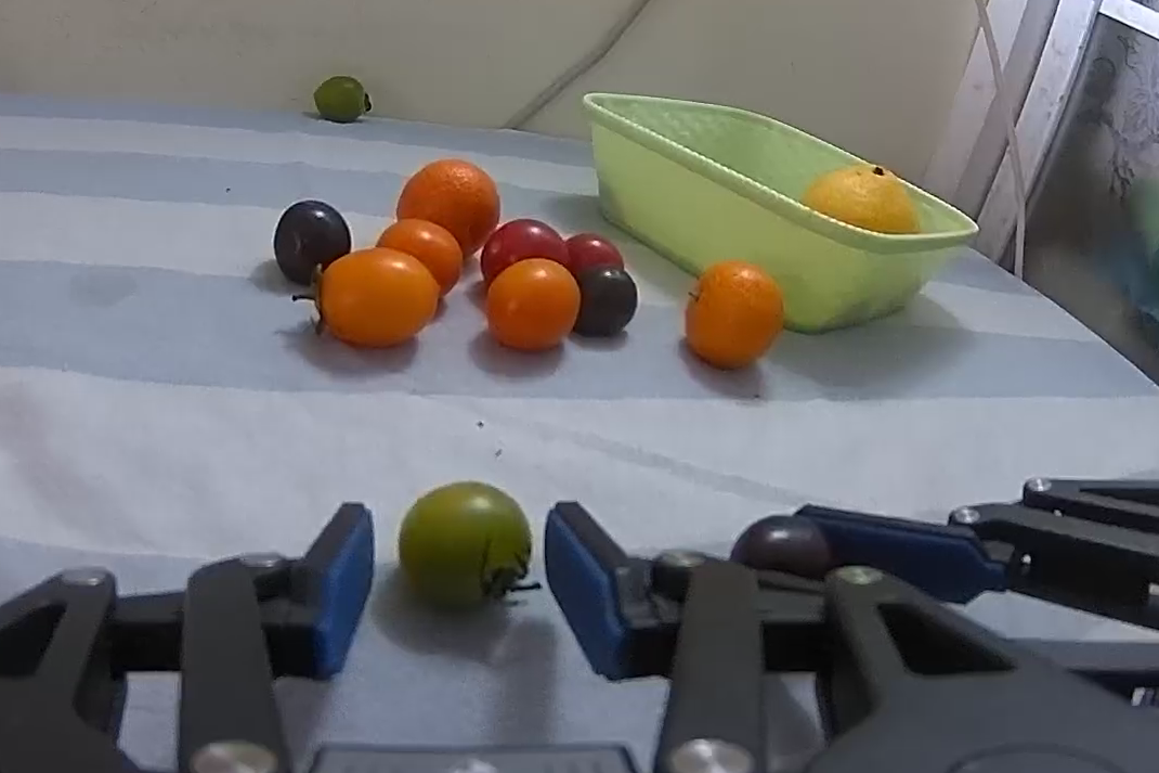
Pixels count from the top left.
### Reading the image from right to left, which do you come to first, the green tomato @ (x=466, y=536) or the yellow fruit @ (x=870, y=197)?
the yellow fruit

### If only the right half of the picture were kept, would the yellow fruit @ (x=870, y=197) be cropped out?
no

